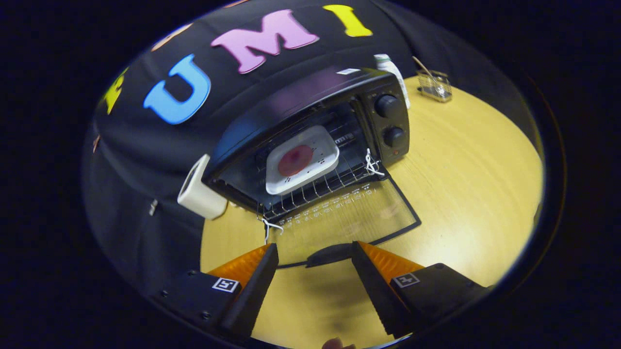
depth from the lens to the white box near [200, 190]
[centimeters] 41.3
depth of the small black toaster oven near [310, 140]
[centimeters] 30.4
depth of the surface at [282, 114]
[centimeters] 18.1
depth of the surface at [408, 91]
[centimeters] 40.6
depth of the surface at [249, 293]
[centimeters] 6.3
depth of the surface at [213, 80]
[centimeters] 38.1
